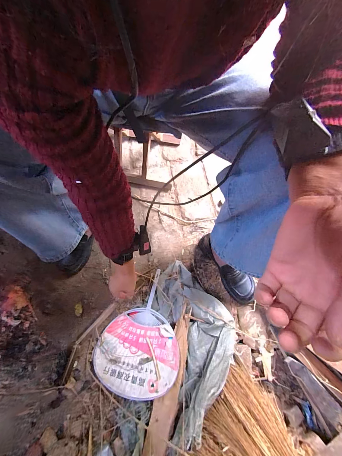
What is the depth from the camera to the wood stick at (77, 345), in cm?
57.8
